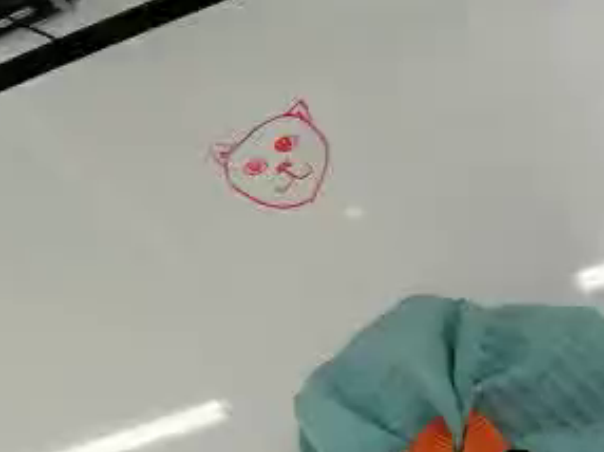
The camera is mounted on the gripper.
the red cat-face drawing near <273, 159> camera range	39 centimetres
the towel near <573, 391> z-depth	16 centimetres
depth to pixel <28, 121>	51 centimetres
